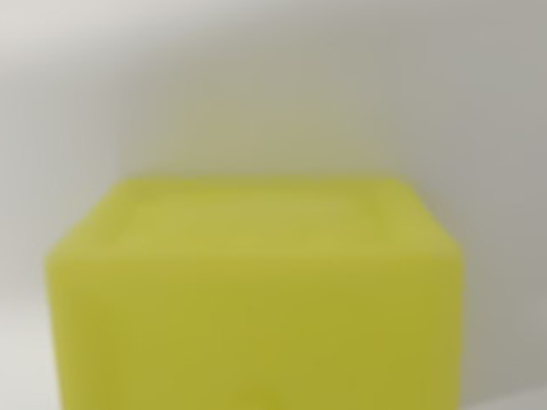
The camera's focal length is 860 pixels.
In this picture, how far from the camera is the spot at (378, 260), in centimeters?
roughly 11.1 centimeters
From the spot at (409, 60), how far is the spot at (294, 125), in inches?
roughly 0.9 inches
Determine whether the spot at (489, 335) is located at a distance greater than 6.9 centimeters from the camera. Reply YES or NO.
YES
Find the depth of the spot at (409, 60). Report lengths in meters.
roughly 0.156 meters
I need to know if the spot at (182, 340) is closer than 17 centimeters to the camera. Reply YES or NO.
YES
